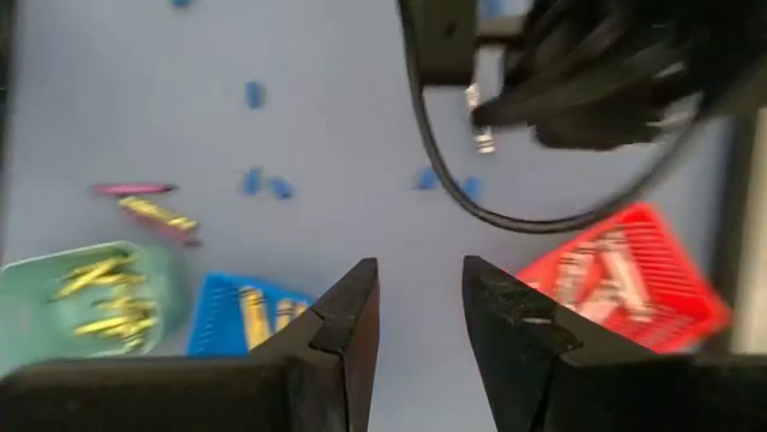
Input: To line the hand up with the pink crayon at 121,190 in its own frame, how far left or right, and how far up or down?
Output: To center the pink crayon at 121,190 on the tool axis, the gripper moves 280 mm to the left and 63 mm down.
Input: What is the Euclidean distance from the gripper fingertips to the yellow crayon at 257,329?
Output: 322 mm in a straight line.
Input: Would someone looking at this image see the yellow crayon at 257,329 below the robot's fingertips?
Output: Yes.
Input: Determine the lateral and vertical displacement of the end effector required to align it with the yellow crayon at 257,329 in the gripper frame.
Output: To line the gripper up with the yellow crayon at 257,329 in its own frame, it should move 135 mm to the left and 186 mm down.
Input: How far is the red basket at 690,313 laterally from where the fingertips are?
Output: 244 mm to the right, approximately.
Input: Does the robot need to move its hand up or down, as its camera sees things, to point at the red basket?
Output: It has to go down to point at the red basket.
